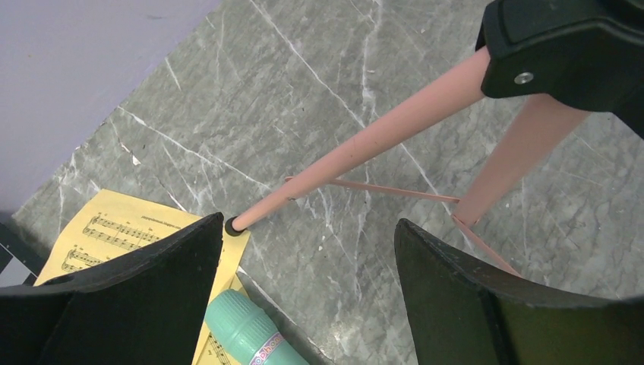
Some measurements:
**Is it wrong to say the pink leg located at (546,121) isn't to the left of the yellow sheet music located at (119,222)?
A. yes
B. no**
B

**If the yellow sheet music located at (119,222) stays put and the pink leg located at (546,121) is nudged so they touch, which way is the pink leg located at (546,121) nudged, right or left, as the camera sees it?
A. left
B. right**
A

